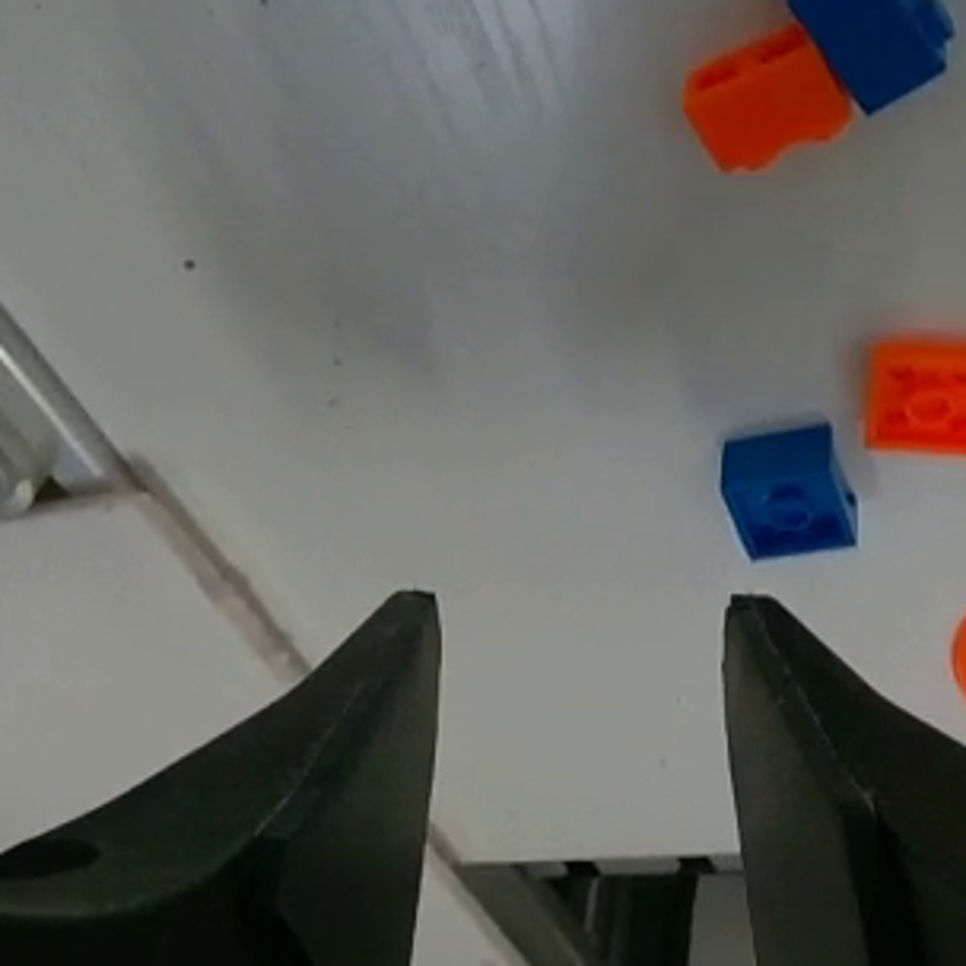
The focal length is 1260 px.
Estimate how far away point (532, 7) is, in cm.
13.7
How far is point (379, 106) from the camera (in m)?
0.15
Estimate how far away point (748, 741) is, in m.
0.13
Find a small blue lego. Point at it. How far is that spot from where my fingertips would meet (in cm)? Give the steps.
Where the fingertips would meet: pixel (574, 627), depth ~ 14.9 cm
Small blue lego: pixel (789, 500), depth ~ 17.2 cm
Forward = object depth - fingertip depth = 17.2 - 14.9 = 2.3 cm
Right of the fingertips ~ 2.9 cm
Down from the fingertips ~ -1.4 cm
Straight-line distance = sqrt(forward**2 + right**2 + down**2) = sqrt(2.3**2 + 2.9**2 + (-1.4)**2) = 4.0 cm
